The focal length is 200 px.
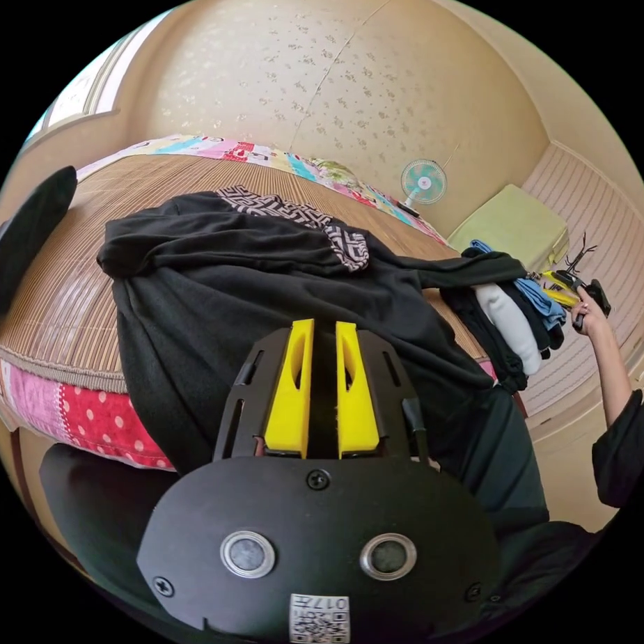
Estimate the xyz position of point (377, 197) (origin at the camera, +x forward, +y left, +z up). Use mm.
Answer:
(1121, -364, 831)

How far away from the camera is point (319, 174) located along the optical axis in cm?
90.1

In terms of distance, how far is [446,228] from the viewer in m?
1.729

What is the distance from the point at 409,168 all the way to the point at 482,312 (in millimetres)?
1362

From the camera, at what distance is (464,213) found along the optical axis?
159.8 centimetres

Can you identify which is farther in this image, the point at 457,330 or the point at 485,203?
the point at 485,203

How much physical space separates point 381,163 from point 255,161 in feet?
3.618

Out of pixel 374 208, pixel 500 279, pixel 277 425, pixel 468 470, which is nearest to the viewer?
pixel 277 425

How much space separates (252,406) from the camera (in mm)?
72

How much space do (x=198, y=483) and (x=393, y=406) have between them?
75 mm

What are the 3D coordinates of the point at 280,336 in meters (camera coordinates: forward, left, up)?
(0.108, 0.024, -0.008)

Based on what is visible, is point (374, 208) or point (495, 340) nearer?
point (495, 340)

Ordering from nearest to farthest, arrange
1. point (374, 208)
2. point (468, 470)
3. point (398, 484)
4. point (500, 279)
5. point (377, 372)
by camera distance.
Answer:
point (398, 484)
point (377, 372)
point (468, 470)
point (500, 279)
point (374, 208)

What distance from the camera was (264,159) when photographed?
689 mm

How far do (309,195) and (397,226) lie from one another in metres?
0.418

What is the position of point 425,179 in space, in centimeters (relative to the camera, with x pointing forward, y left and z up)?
(110.3, -75.1, 105.7)

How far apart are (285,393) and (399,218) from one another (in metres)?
1.104

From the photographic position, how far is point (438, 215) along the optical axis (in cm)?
161.0

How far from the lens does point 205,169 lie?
39.8 cm

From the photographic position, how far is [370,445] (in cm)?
5.9

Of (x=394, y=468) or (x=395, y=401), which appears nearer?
(x=394, y=468)

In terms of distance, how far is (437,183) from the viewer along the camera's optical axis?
1081 millimetres

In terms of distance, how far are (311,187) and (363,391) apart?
0.724 m
